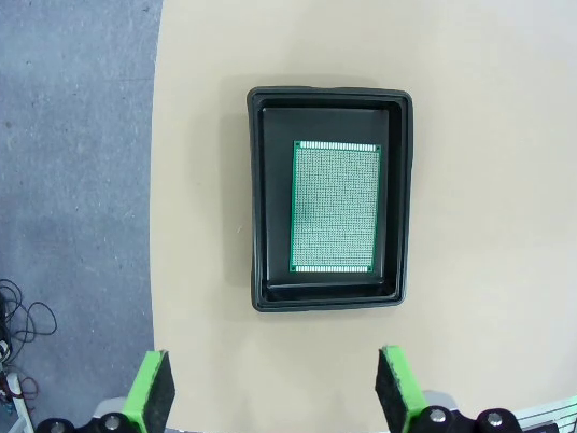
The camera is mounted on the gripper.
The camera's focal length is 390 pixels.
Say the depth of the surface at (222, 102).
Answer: 33.0 cm
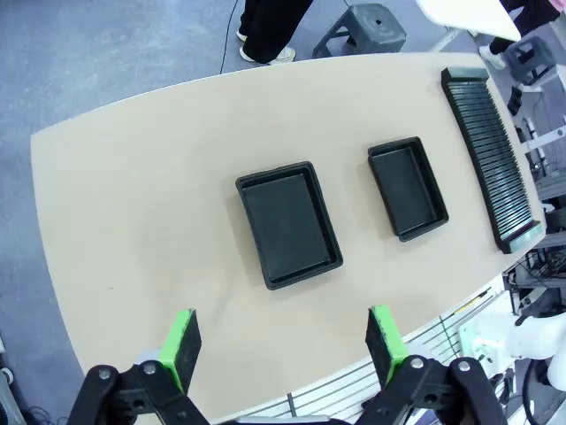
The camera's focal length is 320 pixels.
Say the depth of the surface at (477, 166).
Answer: 66.7 cm
